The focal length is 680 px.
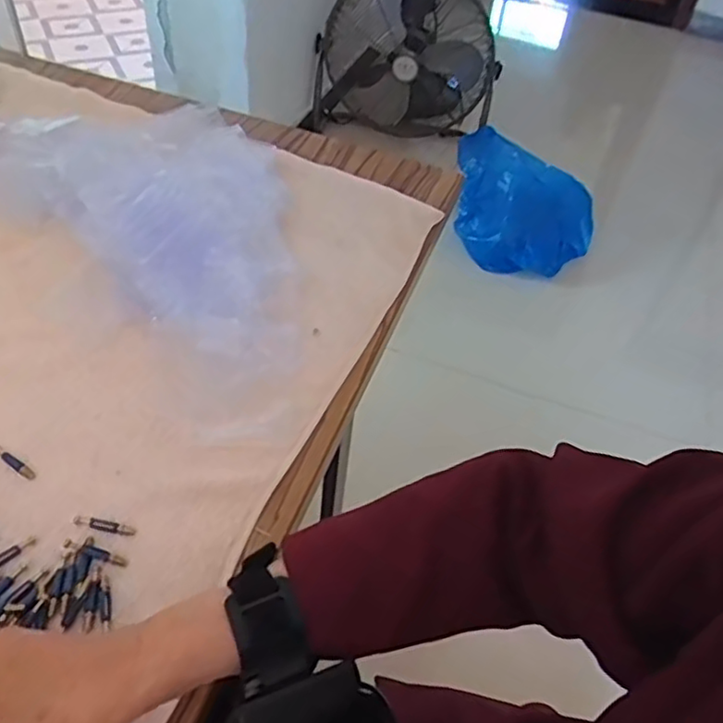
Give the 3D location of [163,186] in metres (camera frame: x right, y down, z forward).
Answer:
(-0.163, -0.144, 0.556)

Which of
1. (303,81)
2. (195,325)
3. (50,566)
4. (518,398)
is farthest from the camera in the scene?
(303,81)

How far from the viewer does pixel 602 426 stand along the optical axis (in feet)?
4.909

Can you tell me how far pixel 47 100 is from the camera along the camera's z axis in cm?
75.8

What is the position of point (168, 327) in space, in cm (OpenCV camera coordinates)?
(-15.3, -2.7, 53.7)

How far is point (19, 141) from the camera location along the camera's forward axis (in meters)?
0.670

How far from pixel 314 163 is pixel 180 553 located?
0.449m

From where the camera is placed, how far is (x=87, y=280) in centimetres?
58.2

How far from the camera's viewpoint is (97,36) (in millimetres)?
2486

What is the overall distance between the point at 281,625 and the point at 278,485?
143 mm

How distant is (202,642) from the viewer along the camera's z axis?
1.068 feet

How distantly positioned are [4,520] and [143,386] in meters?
0.132

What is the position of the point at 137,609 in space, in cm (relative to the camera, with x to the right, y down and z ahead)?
(-13.6, 15.0, 40.9)

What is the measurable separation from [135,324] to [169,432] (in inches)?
4.26

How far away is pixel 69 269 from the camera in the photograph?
1.942 feet

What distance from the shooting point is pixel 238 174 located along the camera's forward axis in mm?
623

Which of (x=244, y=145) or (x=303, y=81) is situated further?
(x=303, y=81)

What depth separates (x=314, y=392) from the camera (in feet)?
1.732

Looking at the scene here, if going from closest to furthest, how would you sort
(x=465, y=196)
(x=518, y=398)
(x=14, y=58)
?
1. (x=14, y=58)
2. (x=518, y=398)
3. (x=465, y=196)

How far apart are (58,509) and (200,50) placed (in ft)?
4.697

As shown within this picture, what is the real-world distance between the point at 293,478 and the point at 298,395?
2.72 inches

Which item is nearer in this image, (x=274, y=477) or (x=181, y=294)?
(x=274, y=477)

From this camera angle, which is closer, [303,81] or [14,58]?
[14,58]
